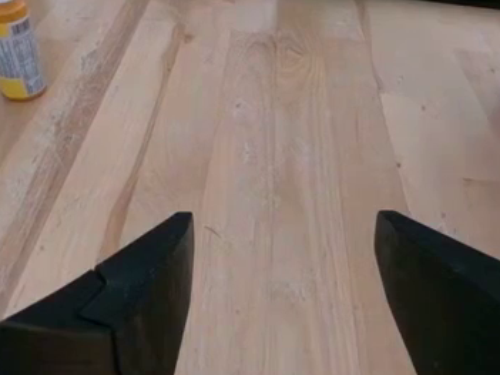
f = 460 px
- fingertips → the small yellow bottle near <0, 7>: 29.3cm
